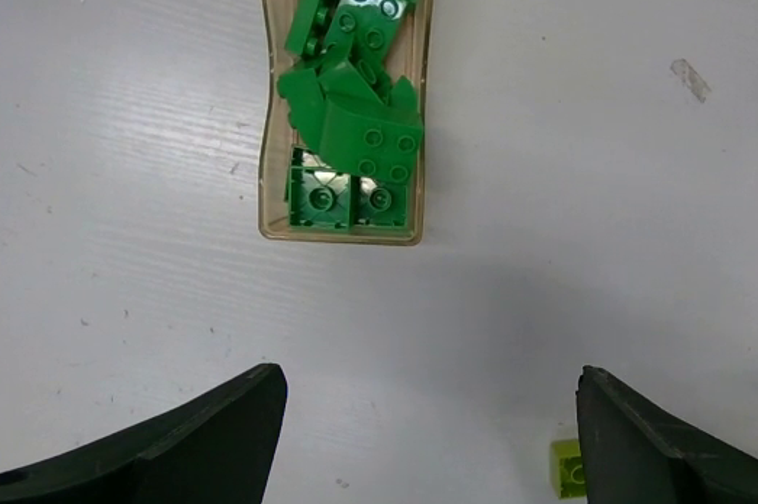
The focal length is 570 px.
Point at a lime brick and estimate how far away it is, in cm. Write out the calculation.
Pixel: (567, 468)
Endpoints: (562, 439), (569, 498)
Span in pixels = √((569 − 562)² + (498 − 439)²) = 59 px
Physical span ≈ 3.8 cm
Depth = focal length × physical span ÷ span in pixels = 570 × 3.8 ÷ 59 = 36.7 cm
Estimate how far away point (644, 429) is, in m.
0.097
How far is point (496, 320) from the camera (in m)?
0.365
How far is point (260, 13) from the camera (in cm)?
31.4
